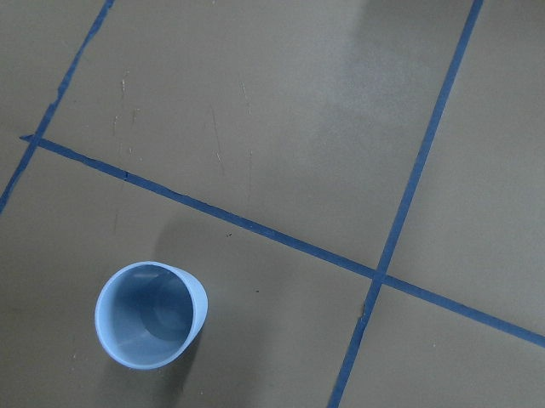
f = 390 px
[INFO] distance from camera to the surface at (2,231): 16 inches.
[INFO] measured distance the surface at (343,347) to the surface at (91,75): 16 inches.
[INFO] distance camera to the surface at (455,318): 15 inches.
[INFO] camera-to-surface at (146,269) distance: 13 inches.
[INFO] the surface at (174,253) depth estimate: 16 inches.
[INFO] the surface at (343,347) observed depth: 15 inches.
